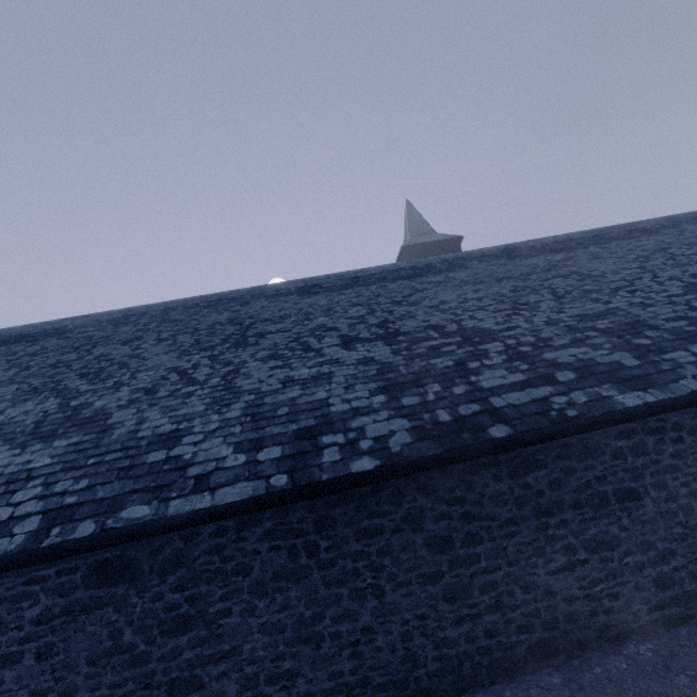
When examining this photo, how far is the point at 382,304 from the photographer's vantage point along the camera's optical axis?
10.8m

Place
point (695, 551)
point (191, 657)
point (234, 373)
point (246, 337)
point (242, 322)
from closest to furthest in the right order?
point (191, 657)
point (695, 551)
point (234, 373)
point (246, 337)
point (242, 322)

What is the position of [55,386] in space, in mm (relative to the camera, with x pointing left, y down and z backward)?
(6203, 827, -8522)

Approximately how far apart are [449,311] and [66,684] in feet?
30.1

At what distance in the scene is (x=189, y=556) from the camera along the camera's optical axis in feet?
16.6

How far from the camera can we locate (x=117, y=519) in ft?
16.7

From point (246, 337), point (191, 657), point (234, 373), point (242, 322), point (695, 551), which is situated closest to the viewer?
point (191, 657)

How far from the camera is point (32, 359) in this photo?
10.0 m

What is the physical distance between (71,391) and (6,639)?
15.3 ft

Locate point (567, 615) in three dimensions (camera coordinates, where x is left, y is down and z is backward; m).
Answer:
(-2.90, 3.54, -5.02)

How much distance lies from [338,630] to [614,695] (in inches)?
124

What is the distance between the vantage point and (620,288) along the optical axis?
9.74 meters

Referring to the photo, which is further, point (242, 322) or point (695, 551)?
point (242, 322)

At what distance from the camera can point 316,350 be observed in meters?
8.58

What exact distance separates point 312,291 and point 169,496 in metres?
8.25

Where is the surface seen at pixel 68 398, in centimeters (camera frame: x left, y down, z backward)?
(559, 102, -800)

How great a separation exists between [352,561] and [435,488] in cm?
147

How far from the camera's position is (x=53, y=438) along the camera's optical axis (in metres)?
6.88

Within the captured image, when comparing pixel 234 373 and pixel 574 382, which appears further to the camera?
pixel 234 373

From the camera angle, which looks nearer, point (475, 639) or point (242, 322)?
point (475, 639)

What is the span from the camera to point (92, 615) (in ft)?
15.8

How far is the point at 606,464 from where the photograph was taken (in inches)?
220

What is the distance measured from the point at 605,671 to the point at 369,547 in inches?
124
